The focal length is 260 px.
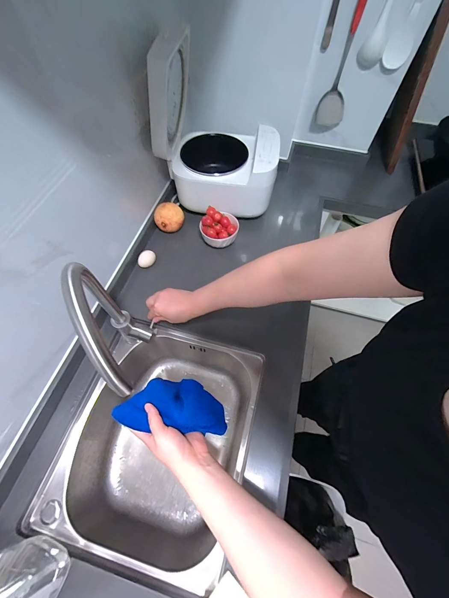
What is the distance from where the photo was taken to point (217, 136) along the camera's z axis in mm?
811

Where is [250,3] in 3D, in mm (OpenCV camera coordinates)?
(71, -801, 695)

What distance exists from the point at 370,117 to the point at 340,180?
0.22 meters

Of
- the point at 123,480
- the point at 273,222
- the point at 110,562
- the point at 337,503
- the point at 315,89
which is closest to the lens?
the point at 110,562

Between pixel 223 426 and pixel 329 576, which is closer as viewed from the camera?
pixel 329 576

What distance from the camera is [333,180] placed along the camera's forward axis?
105.1cm

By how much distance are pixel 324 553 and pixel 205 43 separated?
134.6 centimetres

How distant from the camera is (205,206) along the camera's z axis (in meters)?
0.81

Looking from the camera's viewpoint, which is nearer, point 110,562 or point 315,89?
point 110,562

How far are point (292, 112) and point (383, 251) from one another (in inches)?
36.52

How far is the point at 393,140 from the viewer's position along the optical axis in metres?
0.88

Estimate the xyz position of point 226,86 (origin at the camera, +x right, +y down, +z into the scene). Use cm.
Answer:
(0.7, -76.2, 92.2)

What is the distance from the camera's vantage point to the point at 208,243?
77.8 centimetres

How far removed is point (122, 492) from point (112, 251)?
26.35 inches

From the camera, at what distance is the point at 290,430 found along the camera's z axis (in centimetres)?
59.6

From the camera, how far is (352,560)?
52.5 centimetres

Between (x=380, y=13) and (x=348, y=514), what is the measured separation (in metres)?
1.22

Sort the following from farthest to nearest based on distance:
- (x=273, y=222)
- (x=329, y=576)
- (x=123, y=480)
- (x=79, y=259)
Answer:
(x=273, y=222) > (x=79, y=259) > (x=123, y=480) > (x=329, y=576)

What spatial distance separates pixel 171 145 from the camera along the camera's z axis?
0.73m

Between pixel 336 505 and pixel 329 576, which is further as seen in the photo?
pixel 336 505

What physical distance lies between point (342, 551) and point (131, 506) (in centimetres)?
48.4

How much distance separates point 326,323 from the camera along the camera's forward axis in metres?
0.90

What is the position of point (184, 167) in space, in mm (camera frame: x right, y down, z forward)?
(-114, -380, 740)
